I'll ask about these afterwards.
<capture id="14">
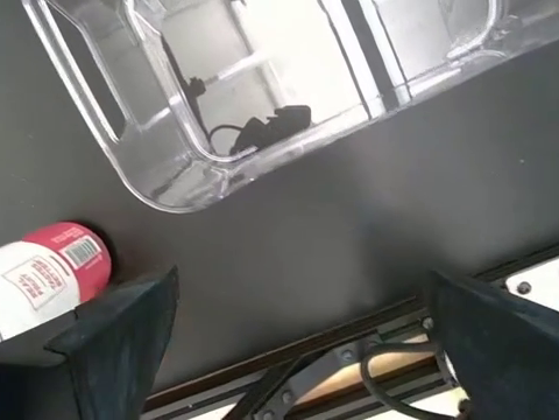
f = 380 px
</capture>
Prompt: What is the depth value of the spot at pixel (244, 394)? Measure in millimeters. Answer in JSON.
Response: {"result_mm": 282}

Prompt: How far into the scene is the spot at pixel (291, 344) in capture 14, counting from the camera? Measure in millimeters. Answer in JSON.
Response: {"result_mm": 307}

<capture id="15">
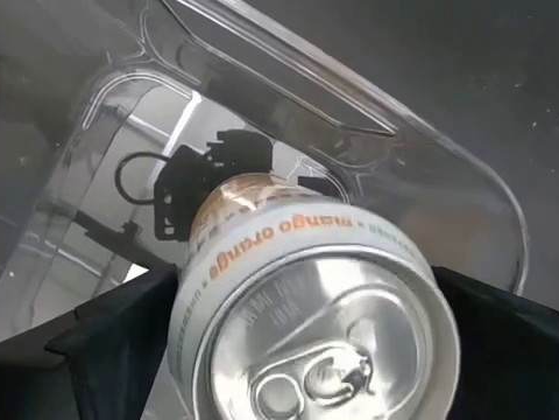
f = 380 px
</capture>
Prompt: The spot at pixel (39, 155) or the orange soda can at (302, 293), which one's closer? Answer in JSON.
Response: {"result": "orange soda can at (302, 293)"}

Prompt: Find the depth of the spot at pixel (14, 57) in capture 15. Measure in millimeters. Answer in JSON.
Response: {"result_mm": 174}

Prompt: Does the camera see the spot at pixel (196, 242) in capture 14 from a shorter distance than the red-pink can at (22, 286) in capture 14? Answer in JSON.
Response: {"result": false}

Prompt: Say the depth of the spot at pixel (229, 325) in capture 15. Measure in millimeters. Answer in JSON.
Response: {"result_mm": 72}

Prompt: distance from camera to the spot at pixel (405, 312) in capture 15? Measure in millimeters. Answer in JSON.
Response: {"result_mm": 77}

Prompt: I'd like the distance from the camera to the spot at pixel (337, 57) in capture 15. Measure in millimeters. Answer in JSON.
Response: {"result_mm": 192}

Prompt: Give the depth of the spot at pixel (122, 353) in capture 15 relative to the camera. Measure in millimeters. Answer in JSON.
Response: {"result_mm": 74}

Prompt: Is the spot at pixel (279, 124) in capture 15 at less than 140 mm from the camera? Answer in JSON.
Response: {"result": false}

